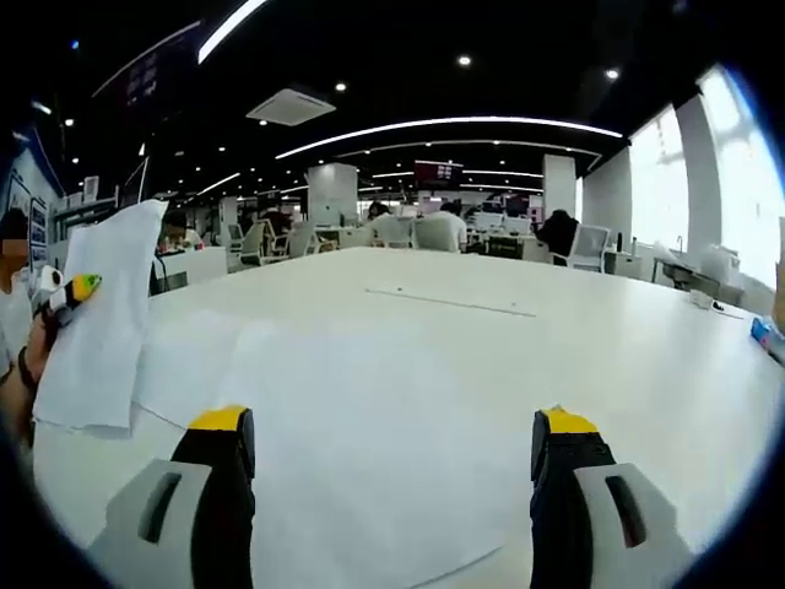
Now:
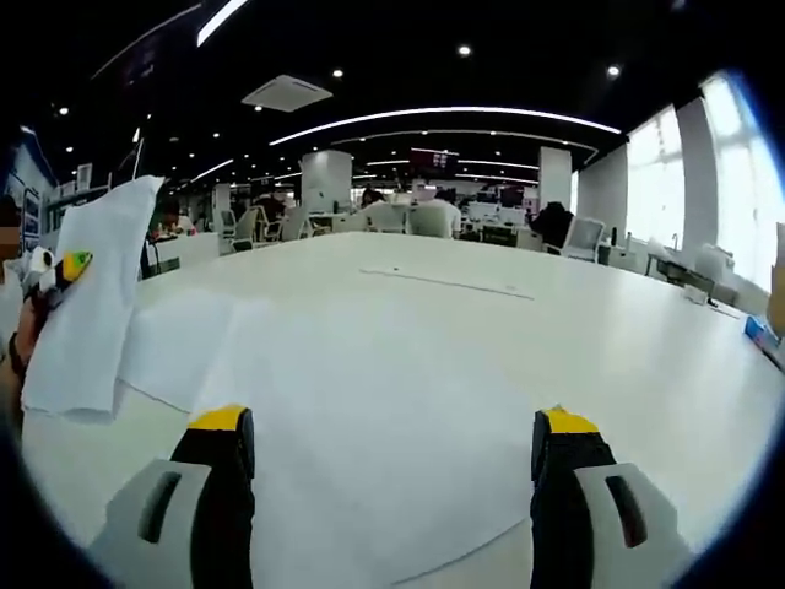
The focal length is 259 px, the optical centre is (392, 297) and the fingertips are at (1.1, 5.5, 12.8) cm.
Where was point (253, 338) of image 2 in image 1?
[261, 362]
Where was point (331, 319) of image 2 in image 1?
[337, 344]
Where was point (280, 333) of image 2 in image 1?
[287, 357]
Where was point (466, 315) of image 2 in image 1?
[470, 338]
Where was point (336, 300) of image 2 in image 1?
[342, 323]
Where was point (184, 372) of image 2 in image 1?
[194, 393]
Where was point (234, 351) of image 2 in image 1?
[243, 375]
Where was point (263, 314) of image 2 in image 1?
[269, 335]
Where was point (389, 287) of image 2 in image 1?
[393, 307]
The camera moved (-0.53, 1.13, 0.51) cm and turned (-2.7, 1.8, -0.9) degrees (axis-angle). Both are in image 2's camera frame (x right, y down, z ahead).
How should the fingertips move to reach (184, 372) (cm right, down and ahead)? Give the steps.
Same point in image 1: (194, 393)
Lens distortion: too large to triangulate
Depth ≈ 14.8 cm
Right of the camera ≈ -16.4 cm
Down from the camera ≈ 5.9 cm
Offset = (right, down, depth) − fingertips = (-16.4, 5.9, 14.8) − (1.1, 5.5, 12.8) = (-17.5, 0.4, 2.0) cm
If I closed now, would that point be between the fingertips? no
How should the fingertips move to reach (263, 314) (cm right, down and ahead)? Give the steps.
Same point in image 1: (269, 335)
Lens distortion: small
Corrected for the turn = (269, 335) rotated by (2.7, -1.8, 0.9) degrees = (259, 321)
Shift in y = 321 − 314 = 7 px, too small to triangulate
Depth ≈ 26.1 cm
Right of the camera ≈ -14.4 cm
Down from the camera ≈ 1.9 cm
Offset = (right, down, depth) − fingertips = (-14.4, 1.9, 26.1) − (1.1, 5.5, 12.8) = (-15.5, -3.6, 13.3) cm
If I closed now, would that point be between the fingertips? no
